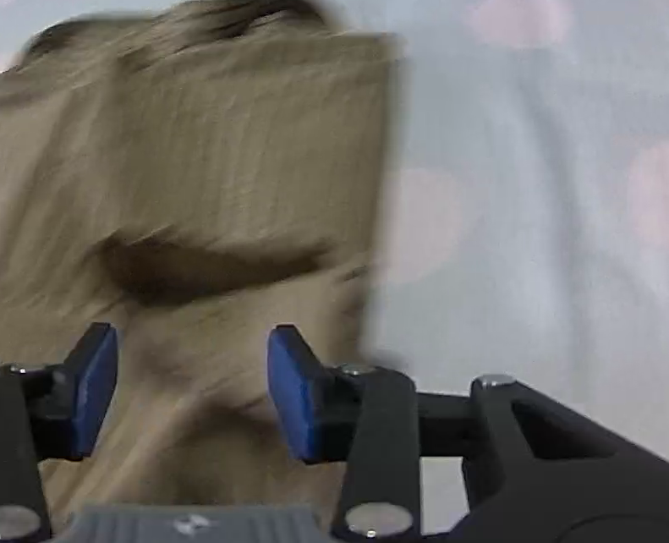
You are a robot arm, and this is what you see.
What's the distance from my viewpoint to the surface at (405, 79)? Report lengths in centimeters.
About 34.6 centimeters

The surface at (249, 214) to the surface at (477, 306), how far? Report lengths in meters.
About 0.107 meters

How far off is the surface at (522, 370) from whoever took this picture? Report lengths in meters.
About 0.227 meters

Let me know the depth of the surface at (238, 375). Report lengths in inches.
About 9.0 inches

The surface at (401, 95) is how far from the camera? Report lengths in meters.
About 0.337 meters

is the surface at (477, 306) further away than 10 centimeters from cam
Yes

